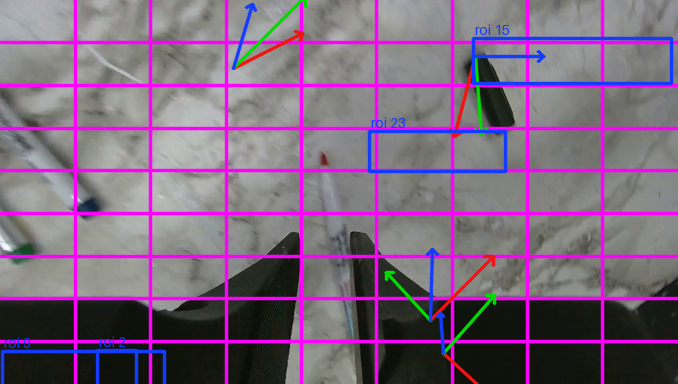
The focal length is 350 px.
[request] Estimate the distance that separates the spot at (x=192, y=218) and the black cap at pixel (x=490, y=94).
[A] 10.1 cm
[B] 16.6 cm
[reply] B
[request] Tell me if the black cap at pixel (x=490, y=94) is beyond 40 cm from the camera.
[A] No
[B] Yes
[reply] A
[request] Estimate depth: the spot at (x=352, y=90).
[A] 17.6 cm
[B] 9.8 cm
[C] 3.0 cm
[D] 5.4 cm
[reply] A
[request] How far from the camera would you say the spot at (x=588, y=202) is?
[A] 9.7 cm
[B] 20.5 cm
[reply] B
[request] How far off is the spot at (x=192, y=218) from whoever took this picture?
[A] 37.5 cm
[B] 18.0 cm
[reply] B
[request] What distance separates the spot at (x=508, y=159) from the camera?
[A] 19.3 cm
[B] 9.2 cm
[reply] A
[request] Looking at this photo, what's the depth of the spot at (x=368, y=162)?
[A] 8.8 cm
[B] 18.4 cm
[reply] B
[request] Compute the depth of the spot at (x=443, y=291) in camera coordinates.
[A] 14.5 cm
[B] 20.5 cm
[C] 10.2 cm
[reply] B
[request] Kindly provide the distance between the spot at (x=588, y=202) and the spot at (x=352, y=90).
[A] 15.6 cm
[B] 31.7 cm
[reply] A
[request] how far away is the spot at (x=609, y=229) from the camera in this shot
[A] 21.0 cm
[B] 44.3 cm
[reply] A
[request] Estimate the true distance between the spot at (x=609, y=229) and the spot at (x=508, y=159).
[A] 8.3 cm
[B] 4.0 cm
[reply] A
